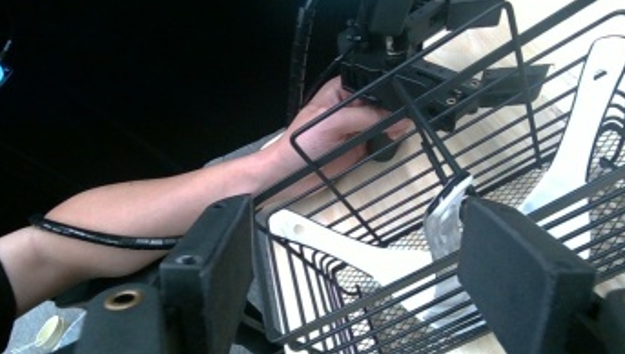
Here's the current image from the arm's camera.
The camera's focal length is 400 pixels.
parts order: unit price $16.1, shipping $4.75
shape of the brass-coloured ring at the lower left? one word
oval
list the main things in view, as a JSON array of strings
["black wire basket", "white utensils", "human arm", "black gripper jaws", "black cable"]
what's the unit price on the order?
$16.1 per unit
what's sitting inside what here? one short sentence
White utensils are inside the black wire basket.
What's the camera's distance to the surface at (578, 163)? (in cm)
19.0 centimetres
